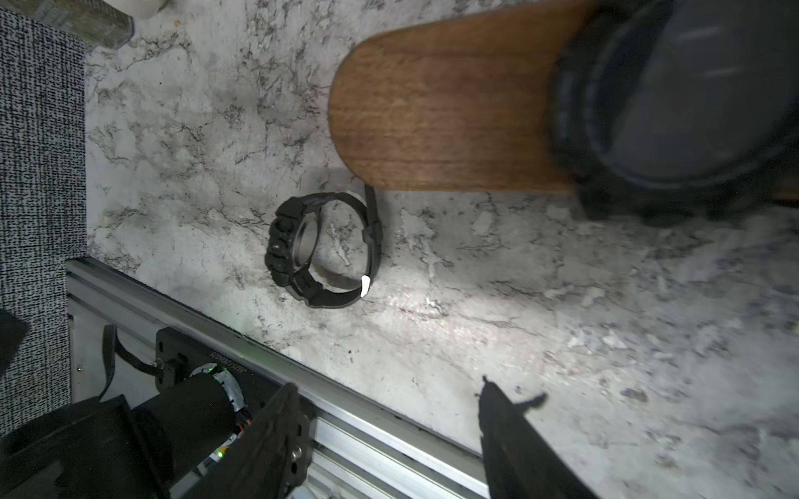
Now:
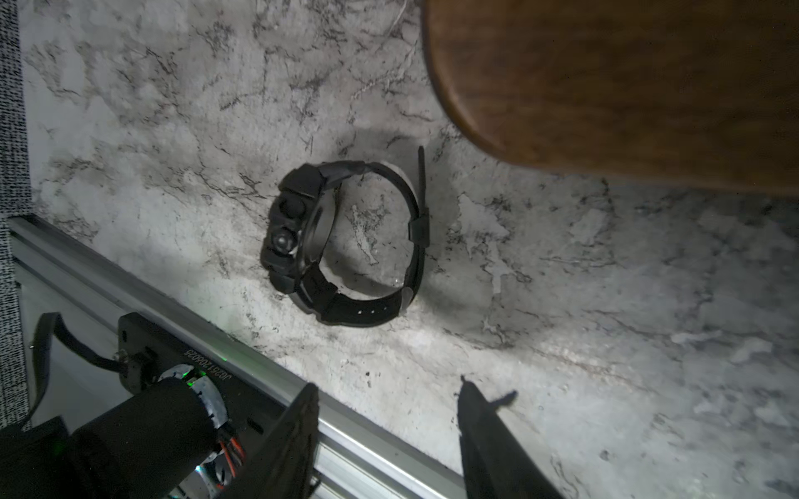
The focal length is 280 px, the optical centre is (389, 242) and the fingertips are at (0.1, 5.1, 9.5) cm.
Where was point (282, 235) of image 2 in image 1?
[277, 244]
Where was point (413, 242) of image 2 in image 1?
[366, 243]
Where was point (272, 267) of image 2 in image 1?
[272, 266]
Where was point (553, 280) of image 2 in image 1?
[466, 262]
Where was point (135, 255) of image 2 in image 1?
[170, 279]
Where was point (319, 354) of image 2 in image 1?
[313, 341]
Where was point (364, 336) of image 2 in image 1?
[345, 321]
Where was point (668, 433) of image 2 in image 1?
[555, 365]
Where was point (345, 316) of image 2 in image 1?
[326, 301]
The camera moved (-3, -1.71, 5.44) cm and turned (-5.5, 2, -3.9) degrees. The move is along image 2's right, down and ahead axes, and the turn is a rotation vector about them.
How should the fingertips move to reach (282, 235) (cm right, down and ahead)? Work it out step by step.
Same point in image 1: (277, 244)
Lens distortion: small
Corrected for the turn = (277, 244) rotated by (5.5, -2, 3.9) degrees = (266, 209)
Parallax in y = 209 - 235 = -26 px
Pixels from centre = 209 - 242 = -33 px
Depth = (focal length * move down - pixels from centre * move ahead) / parallax = (280 * (-1.71) - (-33) * 5.44) / (-26) = (-478.8 - (-179.52)) / (-26) = -299.28 / (-26) = 11.5 cm
Right of the camera = (x - centre x) * depth / focal length = (282 - 389) * 11.5 / 280 = -4.4 cm
Down from the camera = (y - centre y) * depth / focal length = (235 - 242) * 11.5 / 280 = -0.3 cm
From the fingertips = (right, down, depth) - fingertips = (-4.4, -0.3, 11.5) - (0.1, 5.1, 9.5) = (-4.5, -5.4, 2.0) cm
Between the fingers? no
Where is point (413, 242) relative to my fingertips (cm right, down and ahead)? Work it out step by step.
Same point in image 1: (366, 243)
Lens distortion: small
Corrected for the turn = (366, 243) rotated by (5.5, -2, 3.9) degrees = (357, 214)
Parallax in x = 357 - 413 = -56 px
Pixels from centre = 357 - 389 = -32 px
Depth = (focal length * move right - pixels from centre * move ahead) / parallax = (280 * (-3) - (-32) * 5.44) / (-56) = (-840 - (-174.08)) / (-56) = -665.92 / (-56) = 11.9 cm
Right of the camera = (x - centre x) * depth / focal length = (413 - 389) * 11.9 / 280 = 1.0 cm
Down from the camera = (y - centre y) * depth / focal length = (242 - 242) * 11.9 / 280 = 0.0 cm
From the fingertips = (right, down, depth) - fingertips = (1.0, 0.0, 11.9) - (0.1, 5.1, 9.5) = (0.9, -5.1, 2.4) cm
Between the fingers? no
